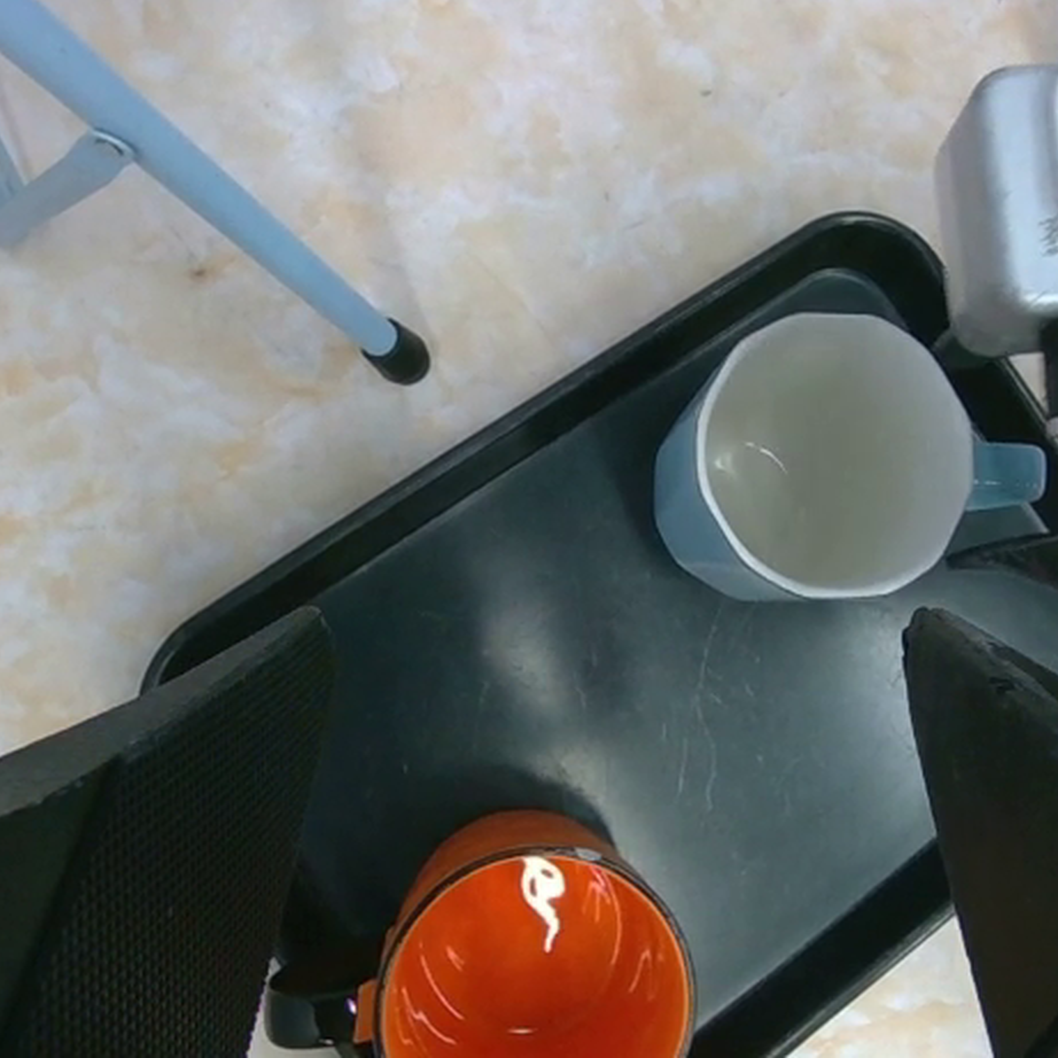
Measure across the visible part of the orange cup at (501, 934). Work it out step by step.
Real size: about 8.2 cm
Endpoints: (386, 934), (680, 934)
Size in pixels = 680 - 386 = 294 px
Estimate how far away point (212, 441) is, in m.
0.365
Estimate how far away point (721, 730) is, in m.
0.377
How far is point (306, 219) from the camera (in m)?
0.381
